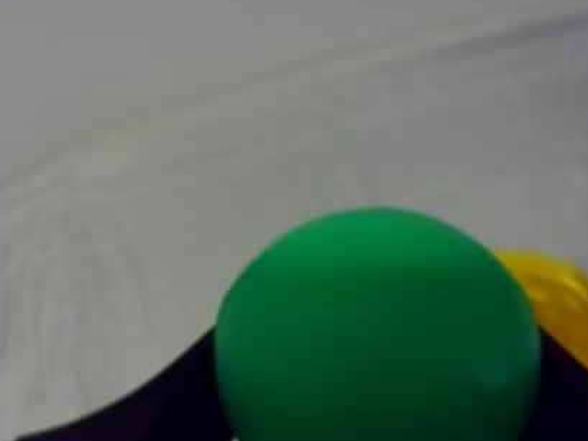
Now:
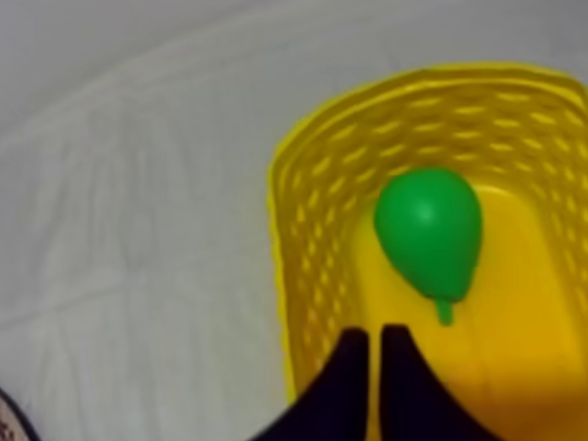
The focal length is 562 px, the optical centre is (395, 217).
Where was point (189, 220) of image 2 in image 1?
[143, 361]
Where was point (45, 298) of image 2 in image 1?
out of view
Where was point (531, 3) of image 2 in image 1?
[515, 102]
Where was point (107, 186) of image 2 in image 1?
[50, 307]
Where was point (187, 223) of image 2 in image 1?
[142, 364]
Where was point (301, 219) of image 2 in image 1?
hidden
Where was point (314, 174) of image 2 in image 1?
hidden
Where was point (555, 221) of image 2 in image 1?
hidden
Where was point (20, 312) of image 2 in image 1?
out of view
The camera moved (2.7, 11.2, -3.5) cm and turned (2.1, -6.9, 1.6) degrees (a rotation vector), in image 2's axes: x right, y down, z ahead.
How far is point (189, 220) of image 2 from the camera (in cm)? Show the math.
Same point in image 1: (143, 361)
Lens distortion: too large to triangulate
Depth ≈ 39.1 cm
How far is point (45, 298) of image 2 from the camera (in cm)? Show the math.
Same point in image 1: out of view, so can't triangulate
Depth ≈ 37.0 cm
